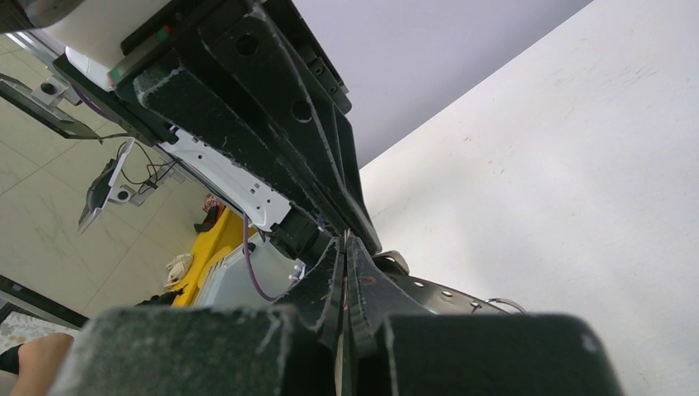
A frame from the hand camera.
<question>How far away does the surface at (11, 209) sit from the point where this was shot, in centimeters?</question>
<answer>Close to 222.7 cm.</answer>
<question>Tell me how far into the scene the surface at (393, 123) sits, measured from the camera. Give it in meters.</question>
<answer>Looks like 0.813 m.</answer>
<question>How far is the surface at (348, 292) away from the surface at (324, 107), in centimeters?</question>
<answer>I get 11.8 cm.</answer>
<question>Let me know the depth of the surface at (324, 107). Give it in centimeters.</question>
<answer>That's 18.3 cm.</answer>
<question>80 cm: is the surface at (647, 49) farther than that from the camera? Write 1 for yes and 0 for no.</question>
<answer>0</answer>
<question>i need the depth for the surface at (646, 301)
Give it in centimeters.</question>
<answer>28.4 cm from the camera.</answer>
